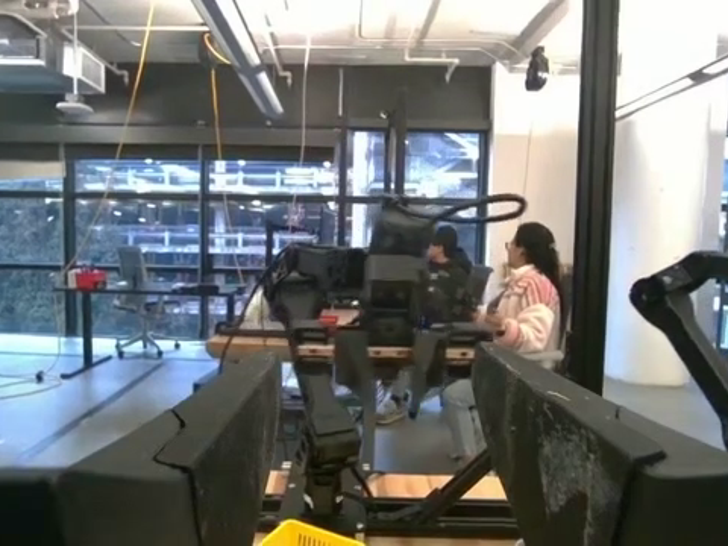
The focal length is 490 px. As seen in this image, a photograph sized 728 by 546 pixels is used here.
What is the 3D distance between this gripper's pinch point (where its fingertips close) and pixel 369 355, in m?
0.343

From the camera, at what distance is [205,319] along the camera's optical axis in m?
4.511

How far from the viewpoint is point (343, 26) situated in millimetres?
4023

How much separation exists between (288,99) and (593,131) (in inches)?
167.54

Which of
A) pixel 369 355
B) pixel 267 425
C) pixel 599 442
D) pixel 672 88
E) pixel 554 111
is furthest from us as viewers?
pixel 554 111

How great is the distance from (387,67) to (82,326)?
12.116 feet

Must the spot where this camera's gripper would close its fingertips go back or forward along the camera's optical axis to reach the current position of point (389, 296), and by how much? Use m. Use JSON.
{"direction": "forward", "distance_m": 0.351}

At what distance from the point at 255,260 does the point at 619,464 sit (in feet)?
15.033

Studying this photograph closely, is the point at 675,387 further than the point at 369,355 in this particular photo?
Yes

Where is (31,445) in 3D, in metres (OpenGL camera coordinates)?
(-1.969, -1.018, -2.765)

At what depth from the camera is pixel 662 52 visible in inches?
146.34

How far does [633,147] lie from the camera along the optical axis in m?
3.877

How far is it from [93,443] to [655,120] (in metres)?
4.521

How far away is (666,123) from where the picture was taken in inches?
150.86

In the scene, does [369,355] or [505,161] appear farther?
[505,161]

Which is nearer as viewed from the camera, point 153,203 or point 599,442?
point 599,442

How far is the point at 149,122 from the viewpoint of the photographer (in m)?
4.480

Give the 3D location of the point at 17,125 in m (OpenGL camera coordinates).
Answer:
(-3.265, 1.394, -4.426)

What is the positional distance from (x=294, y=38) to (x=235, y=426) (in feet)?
15.198

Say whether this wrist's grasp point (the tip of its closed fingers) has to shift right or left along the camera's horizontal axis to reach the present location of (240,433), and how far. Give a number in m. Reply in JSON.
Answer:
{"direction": "left", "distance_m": 0.023}

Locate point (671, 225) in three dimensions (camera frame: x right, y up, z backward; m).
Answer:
(2.333, 0.363, -3.842)

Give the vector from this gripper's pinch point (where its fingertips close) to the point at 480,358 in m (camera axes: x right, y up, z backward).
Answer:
(0.020, 0.002, 0.004)

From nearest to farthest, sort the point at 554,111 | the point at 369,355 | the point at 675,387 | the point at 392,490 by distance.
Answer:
1. the point at 369,355
2. the point at 392,490
3. the point at 675,387
4. the point at 554,111

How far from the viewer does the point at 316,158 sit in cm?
455.4

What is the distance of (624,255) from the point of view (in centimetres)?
392.1

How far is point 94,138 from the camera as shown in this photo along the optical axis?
14.648 ft

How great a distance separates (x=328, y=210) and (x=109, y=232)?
207.5 centimetres
